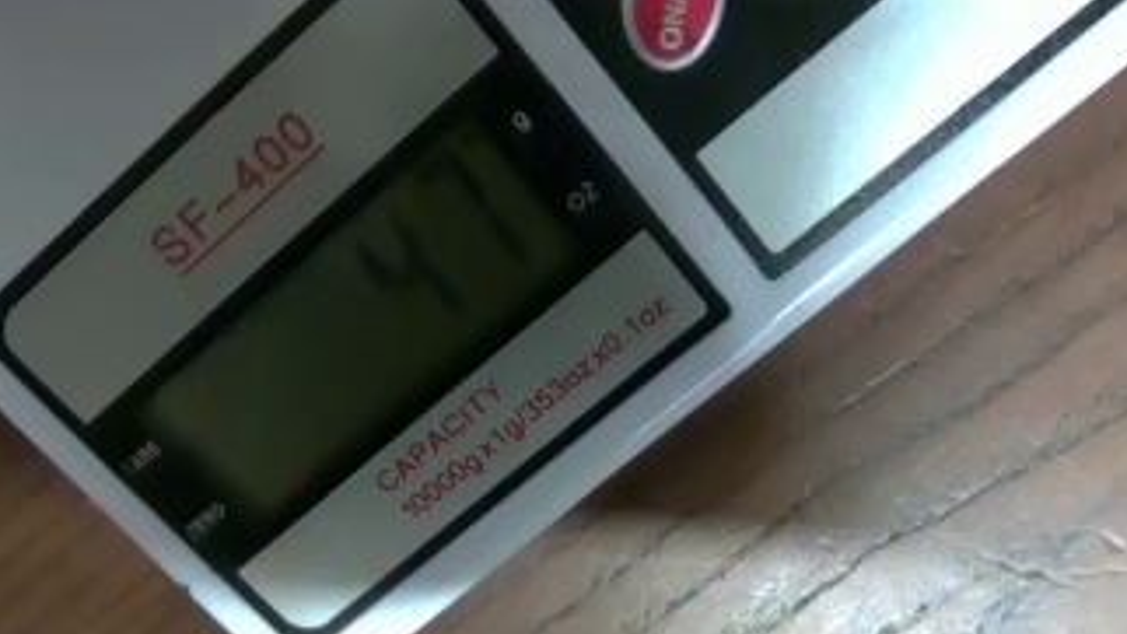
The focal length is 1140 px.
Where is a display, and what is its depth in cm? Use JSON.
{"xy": [439, 264], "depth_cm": 12.9}
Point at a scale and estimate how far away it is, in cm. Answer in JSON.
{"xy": [355, 159], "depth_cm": 12.5}
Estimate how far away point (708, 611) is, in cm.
15.5
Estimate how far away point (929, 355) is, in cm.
14.7
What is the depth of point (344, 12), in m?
0.120
